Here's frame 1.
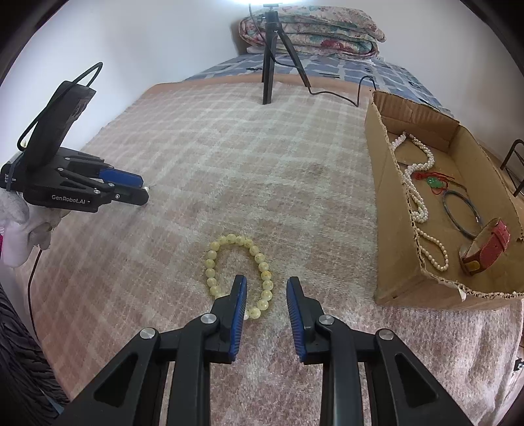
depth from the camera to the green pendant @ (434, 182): 17.1 cm
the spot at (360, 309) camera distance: 12.3 cm
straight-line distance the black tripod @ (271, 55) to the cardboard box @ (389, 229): 35.3 cm
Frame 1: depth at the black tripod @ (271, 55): 26.6 cm
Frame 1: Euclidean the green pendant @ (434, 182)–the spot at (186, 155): 31.1 cm
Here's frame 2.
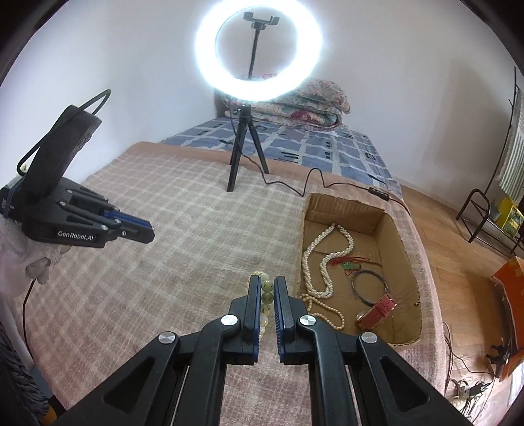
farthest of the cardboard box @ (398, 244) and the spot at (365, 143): The spot at (365, 143)
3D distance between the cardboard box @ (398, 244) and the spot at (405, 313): 12.0 cm
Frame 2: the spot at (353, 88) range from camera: 113.7 cm
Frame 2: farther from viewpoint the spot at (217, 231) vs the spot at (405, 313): The spot at (217, 231)
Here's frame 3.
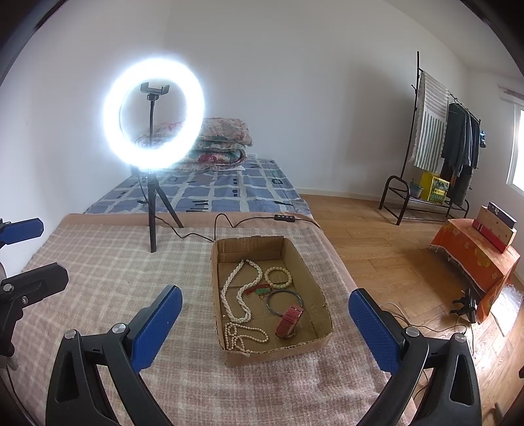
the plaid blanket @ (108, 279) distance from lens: 35.1 cm
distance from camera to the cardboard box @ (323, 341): 25.1 cm
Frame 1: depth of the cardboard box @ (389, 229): 12.1 cm
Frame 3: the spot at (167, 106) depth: 127.2 cm
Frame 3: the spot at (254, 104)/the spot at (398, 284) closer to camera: The spot at (398, 284)
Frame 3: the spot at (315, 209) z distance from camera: 157.1 cm
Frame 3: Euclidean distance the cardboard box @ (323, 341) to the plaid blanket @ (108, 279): 45.5 cm
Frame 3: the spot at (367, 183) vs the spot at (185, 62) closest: The spot at (185, 62)
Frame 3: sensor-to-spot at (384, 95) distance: 136.6 cm
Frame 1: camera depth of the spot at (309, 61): 59.5 cm
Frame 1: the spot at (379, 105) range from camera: 20.6 cm
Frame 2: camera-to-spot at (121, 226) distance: 15.7 cm
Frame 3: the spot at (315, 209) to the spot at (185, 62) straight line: 163.6 cm
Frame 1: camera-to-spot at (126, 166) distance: 25.1 cm
